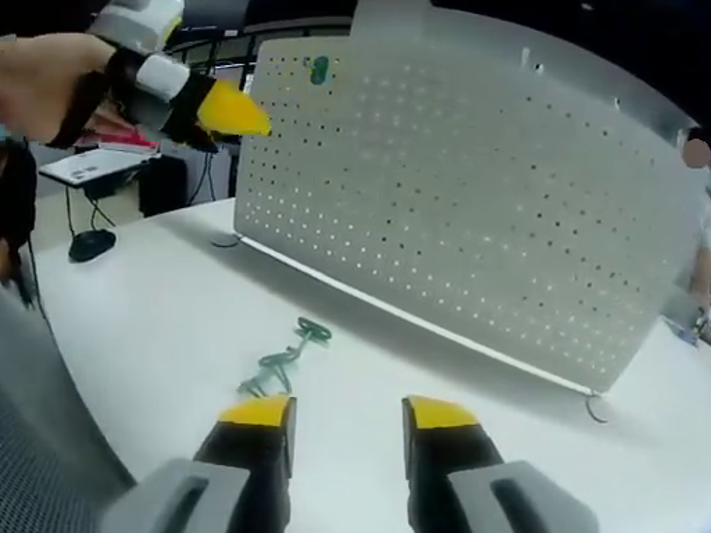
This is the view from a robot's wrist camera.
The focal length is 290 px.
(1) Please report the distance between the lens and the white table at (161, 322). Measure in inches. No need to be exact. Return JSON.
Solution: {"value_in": 11}
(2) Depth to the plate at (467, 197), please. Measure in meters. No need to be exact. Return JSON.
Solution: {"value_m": 0.33}
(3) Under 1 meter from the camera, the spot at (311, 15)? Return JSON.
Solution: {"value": false}
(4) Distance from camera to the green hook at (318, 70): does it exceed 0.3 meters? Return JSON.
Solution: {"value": true}
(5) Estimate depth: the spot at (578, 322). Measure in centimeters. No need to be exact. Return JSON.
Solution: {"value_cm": 30}
